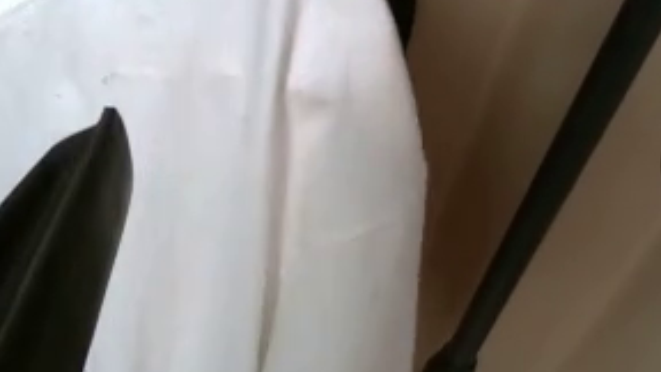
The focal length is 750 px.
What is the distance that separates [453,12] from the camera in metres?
0.679

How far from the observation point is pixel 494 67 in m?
0.676

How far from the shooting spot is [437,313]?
3.010ft

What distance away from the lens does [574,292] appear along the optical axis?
0.756m

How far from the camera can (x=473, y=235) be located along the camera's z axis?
2.639 feet

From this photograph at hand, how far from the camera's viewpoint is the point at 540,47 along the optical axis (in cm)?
63.4

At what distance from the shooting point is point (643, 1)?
29.3 centimetres

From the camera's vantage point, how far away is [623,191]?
659 millimetres
